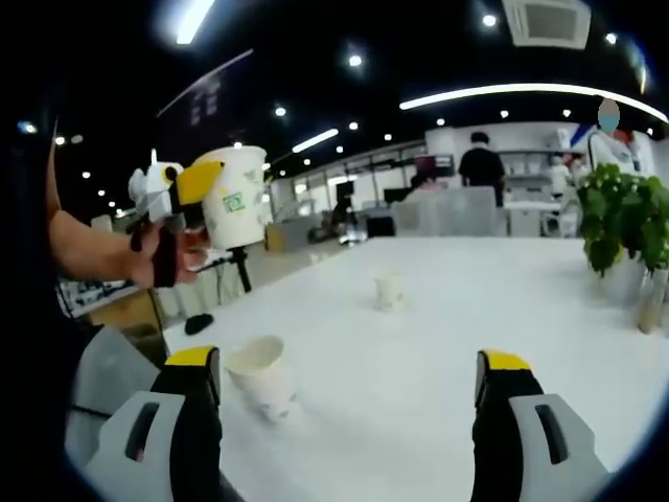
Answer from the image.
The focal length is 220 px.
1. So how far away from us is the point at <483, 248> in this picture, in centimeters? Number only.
77.5
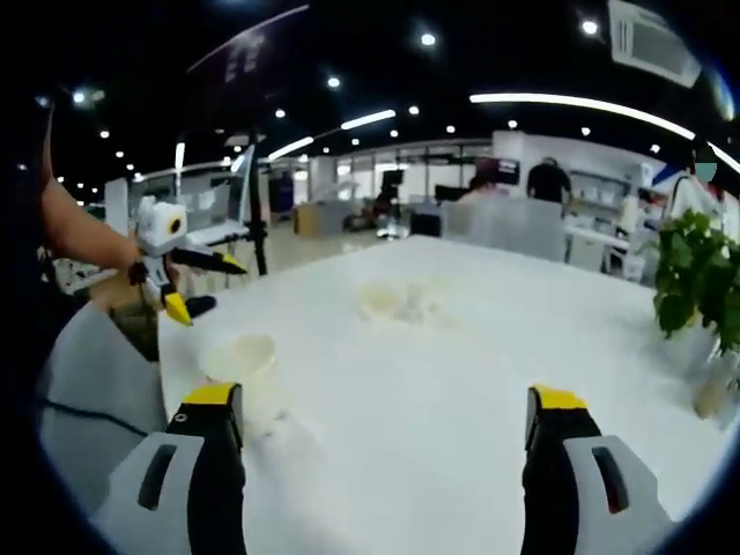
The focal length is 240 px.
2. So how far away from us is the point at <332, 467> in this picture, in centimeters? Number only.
17.8
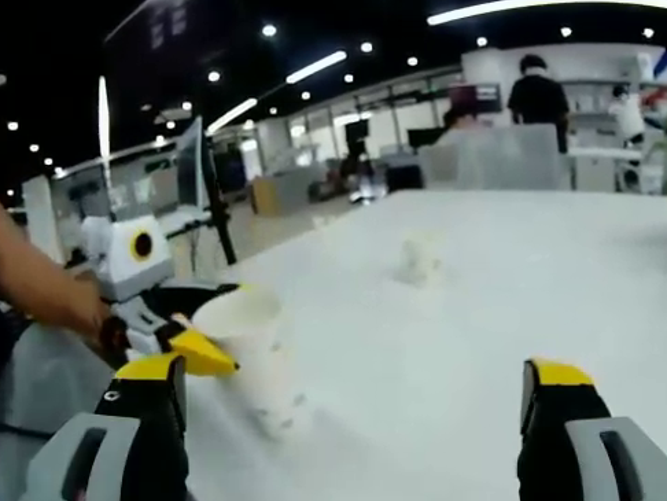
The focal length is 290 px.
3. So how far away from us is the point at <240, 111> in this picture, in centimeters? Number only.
534.9
